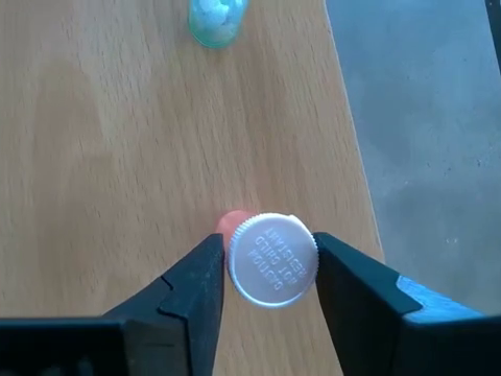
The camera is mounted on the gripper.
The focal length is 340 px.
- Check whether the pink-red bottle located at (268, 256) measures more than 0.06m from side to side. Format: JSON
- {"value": false}
